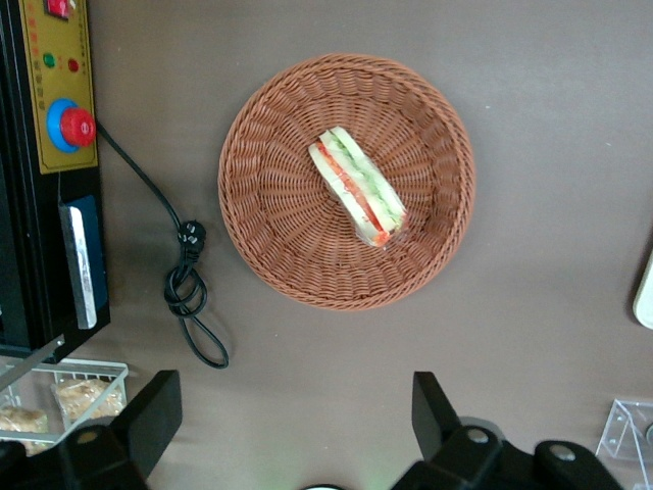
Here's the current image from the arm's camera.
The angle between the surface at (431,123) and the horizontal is 63 deg.
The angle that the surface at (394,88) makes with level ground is 64 deg.
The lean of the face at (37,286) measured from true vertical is 55 deg.
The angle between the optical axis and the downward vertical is 18 deg.
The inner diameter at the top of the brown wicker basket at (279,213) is 27.4 centimeters.
